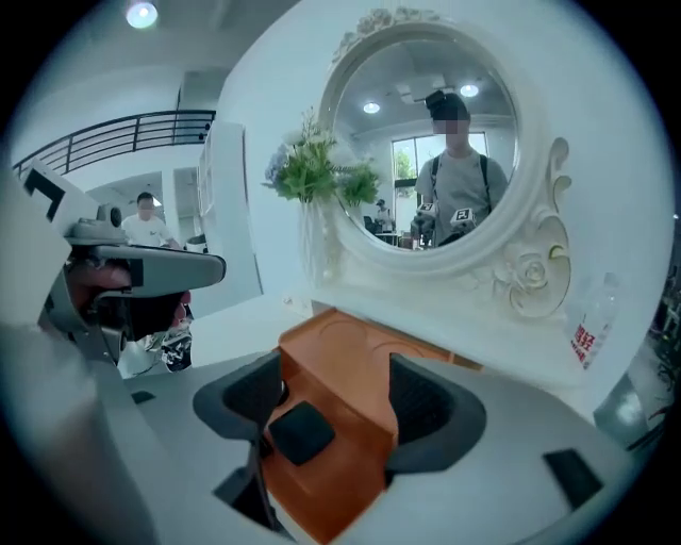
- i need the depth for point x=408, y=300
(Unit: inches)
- approx. 13.1 in
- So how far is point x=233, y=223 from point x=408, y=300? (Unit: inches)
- approx. 50.0 in
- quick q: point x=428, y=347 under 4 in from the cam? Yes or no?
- no
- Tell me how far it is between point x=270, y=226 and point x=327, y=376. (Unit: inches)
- approx. 35.3 in
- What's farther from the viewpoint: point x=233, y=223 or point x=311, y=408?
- point x=233, y=223
